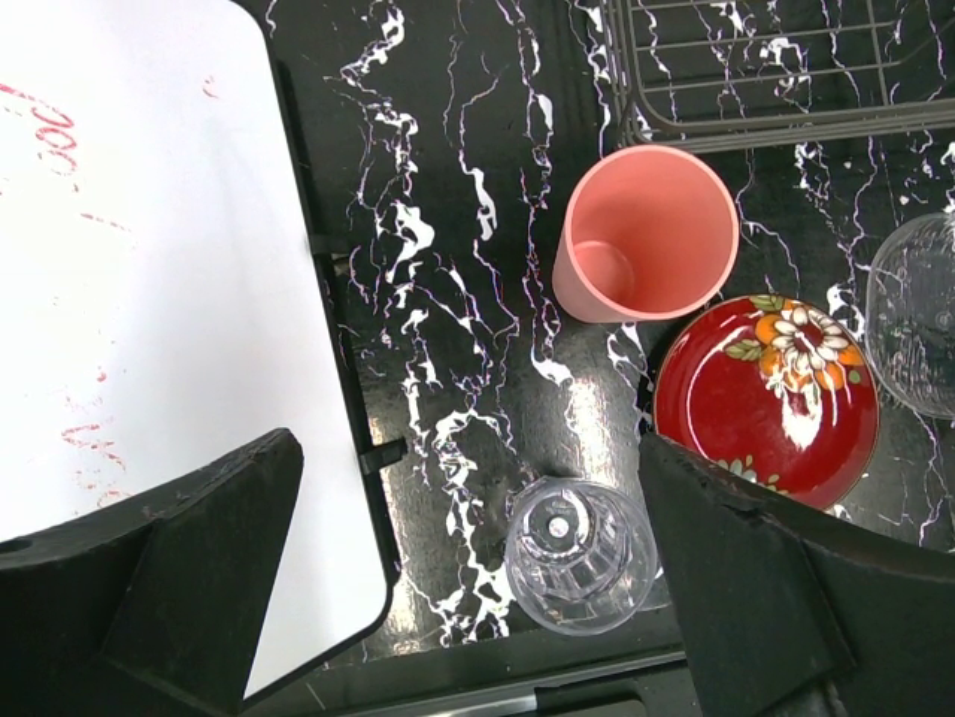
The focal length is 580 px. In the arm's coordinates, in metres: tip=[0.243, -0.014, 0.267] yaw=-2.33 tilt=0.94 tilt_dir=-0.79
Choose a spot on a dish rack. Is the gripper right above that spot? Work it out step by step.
Dish rack: pixel (711, 75)
Spot straight below the gripper: (463, 418)
Offset right in the picture: about 0.181 m
Offset up in the picture: about 0.253 m
Picture right, in the arm's axes = (cos(yaw), sin(yaw)) = (cos(-2.33), sin(-2.33)) = (-0.688, -0.725)
Picture up, in the arm's axes = (-sin(yaw), cos(yaw)) = (0.725, -0.688)
Move = offset right * picture right + offset up * picture up = 0.181 * (-0.688, -0.725) + 0.253 * (0.725, -0.688) = (0.059, -0.305) m
Target = tip + move = (0.243, -0.014) + (0.059, -0.305) = (0.302, -0.319) m
Distance to move = sqrt(0.059^2 + (-0.305)^2) = 0.311 m
Lined up (within 0.02 m)? 0.311 >= 0.02, so no
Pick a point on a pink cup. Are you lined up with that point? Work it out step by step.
Pink cup: pixel (651, 224)
Spot straight below the gripper: (463, 418)
Offset right in the picture: about 0.113 m
Offset up in the picture: about 0.120 m
Picture right, in the arm's axes = (cos(yaw), sin(yaw)) = (cos(-2.33), sin(-2.33)) = (-0.688, -0.725)
Picture up, in the arm's axes = (-sin(yaw), cos(yaw)) = (0.725, -0.688)
Move = offset right * picture right + offset up * picture up = 0.113 * (-0.688, -0.725) + 0.120 * (0.725, -0.688) = (0.009, -0.164) m
Target = tip + move = (0.243, -0.014) + (0.009, -0.164) = (0.252, -0.178) m
Distance to move = sqrt(0.009^2 + (-0.164)^2) = 0.164 m
Lined up (within 0.02 m)? 0.164 >= 0.02, so no
